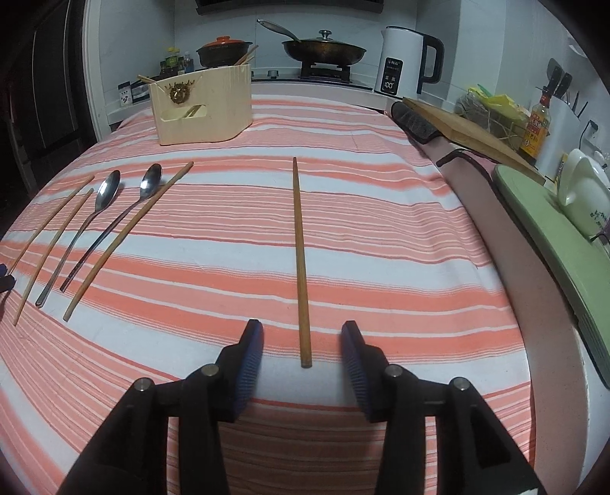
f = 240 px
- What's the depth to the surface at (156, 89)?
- 24.6 centimetres
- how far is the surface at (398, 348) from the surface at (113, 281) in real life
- 21.2 centimetres
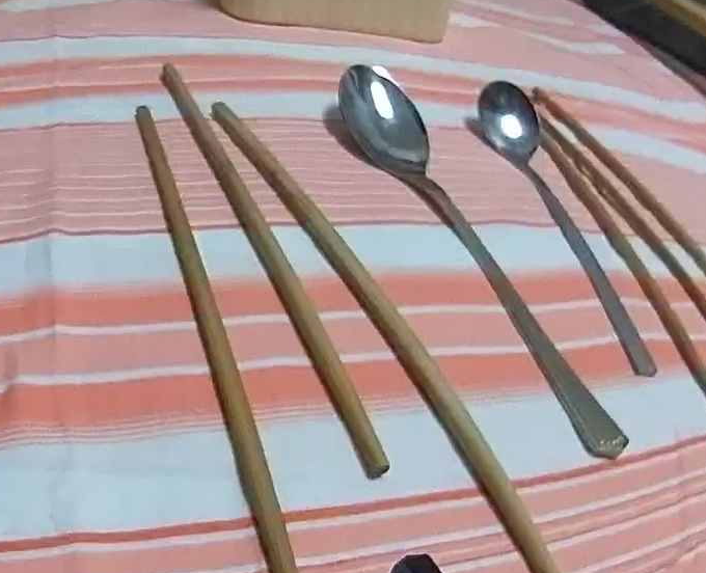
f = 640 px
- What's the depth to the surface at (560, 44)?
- 53.5 centimetres
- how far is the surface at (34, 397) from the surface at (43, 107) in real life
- 16.9 centimetres
